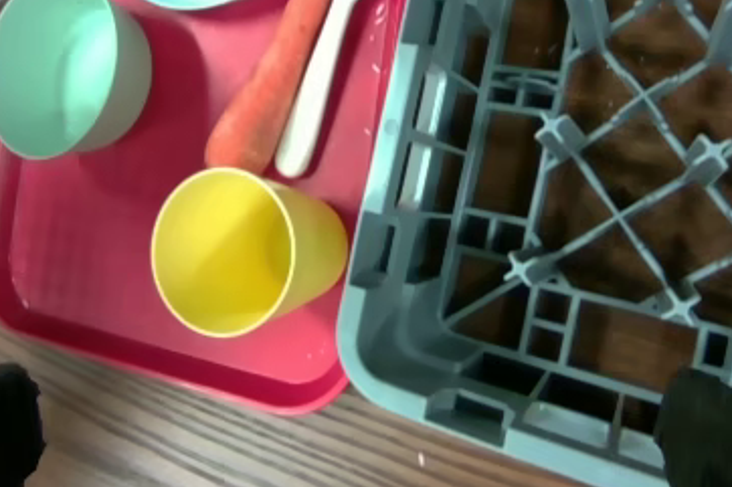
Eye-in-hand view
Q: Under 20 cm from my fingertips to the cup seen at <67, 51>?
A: no
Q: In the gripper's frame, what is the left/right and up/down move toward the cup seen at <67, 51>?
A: left 19.7 cm, down 5.0 cm
